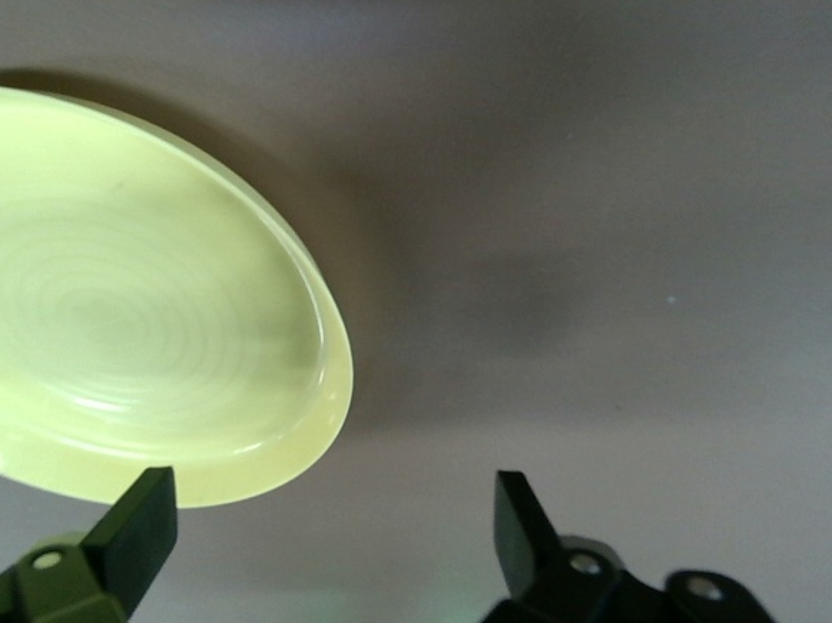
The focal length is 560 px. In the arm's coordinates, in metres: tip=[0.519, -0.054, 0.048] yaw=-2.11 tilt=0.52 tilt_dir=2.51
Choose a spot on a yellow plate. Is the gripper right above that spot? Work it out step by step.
Yellow plate: pixel (123, 315)
Spot straight below the gripper: (351, 382)
Gap right in the image ≈ -0.081 m
Gap up in the image ≈ 0.020 m
Image right, in the arm's axes = (cos(yaw), sin(yaw)) = (cos(-2.11), sin(-2.11)) = (-0.513, -0.858)
Image up, in the arm's axes = (-sin(yaw), cos(yaw)) = (0.858, -0.513)
Move = gap right × image right + gap up × image up = -0.081 × (-0.513, -0.858) + 0.020 × (0.858, -0.513) = (0.059, 0.059) m
New position = tip + move = (0.519, -0.054) + (0.059, 0.059) = (0.578, 0.005) m
Distance to move = √(0.059² + 0.059²) = 0.083 m
Lined up (within 0.02 m)? 0.083 ≥ 0.02, so no
